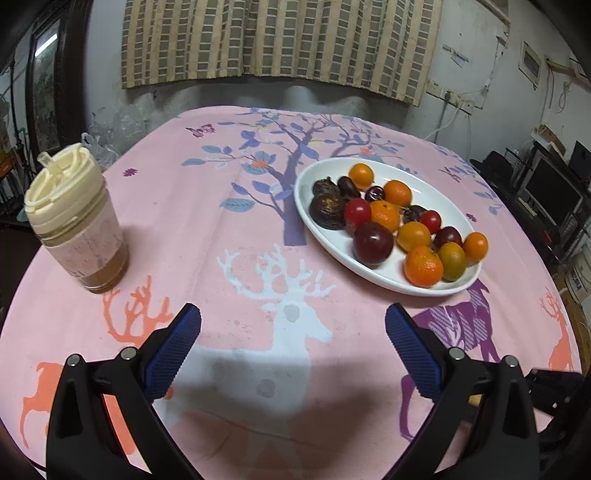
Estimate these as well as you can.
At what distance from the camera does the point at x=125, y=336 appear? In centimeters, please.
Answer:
13.7 centimetres
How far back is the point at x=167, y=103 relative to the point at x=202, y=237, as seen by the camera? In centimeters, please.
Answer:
62.9 centimetres
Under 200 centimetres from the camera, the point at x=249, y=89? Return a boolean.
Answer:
true
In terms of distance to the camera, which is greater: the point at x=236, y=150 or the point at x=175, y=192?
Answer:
the point at x=236, y=150
